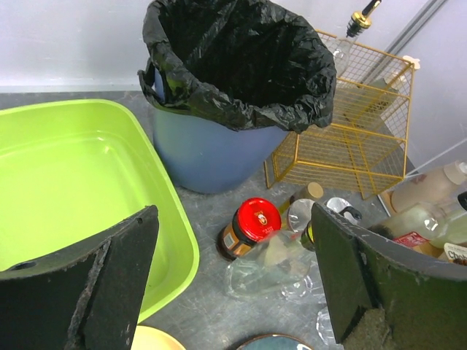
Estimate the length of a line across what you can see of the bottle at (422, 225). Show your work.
Actual size ≈ 6.1 cm
Edge pixels: (415, 204), (427, 240)
Size in the image = sqrt((427 - 415)^2 + (240 - 204)^2) = 38 px
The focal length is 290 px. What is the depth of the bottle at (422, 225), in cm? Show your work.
Depth = focal length * actual size / size in the image = 290 * 6.1 / 38 = 46.6 cm
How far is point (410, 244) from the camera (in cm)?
49.8
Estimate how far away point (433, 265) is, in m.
0.071
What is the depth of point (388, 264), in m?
0.073
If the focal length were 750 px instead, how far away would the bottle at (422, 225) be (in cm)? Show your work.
Depth = focal length * actual size / size in the image = 750 * 6.1 / 38 = 120.4 cm
